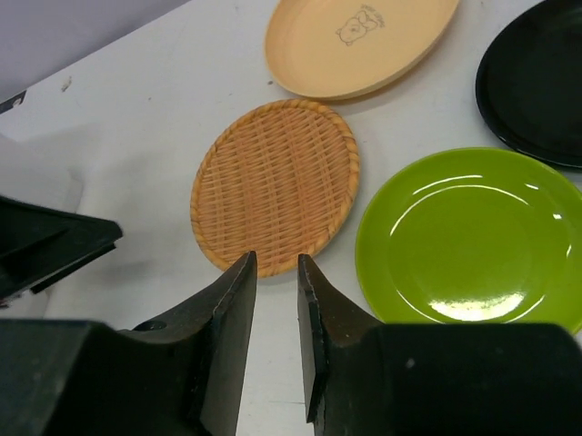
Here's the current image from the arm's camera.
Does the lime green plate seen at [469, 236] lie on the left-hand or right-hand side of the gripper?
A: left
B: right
B
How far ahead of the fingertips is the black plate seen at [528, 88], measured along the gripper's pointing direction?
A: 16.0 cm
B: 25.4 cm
A
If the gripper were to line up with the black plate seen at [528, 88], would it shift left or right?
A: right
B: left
A
